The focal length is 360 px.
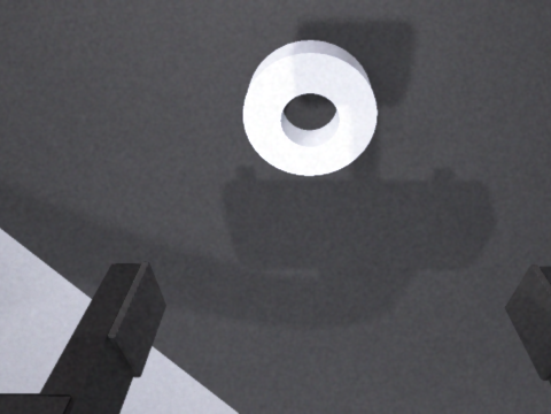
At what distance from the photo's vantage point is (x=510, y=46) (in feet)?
0.572

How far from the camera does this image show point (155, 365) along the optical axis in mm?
2257

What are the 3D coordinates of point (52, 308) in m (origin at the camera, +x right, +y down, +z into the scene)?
(-1.112, 0.509, 1.883)

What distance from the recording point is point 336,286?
12.51 inches

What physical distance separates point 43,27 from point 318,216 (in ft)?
0.630

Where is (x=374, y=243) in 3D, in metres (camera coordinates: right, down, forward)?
(0.079, 0.029, 0.277)

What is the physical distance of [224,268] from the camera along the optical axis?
0.310 meters

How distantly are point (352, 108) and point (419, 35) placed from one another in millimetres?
49

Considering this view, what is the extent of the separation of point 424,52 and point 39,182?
0.850 ft

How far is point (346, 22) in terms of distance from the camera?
175 mm

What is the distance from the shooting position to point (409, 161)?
225 millimetres

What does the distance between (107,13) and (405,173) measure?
0.623 feet

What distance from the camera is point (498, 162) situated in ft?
0.722

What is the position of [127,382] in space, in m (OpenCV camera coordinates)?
(-0.037, 0.045, 0.094)

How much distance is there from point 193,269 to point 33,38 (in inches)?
7.55

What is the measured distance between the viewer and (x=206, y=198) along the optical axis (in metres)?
0.258

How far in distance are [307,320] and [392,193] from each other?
6.87 inches

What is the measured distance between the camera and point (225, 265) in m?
0.306
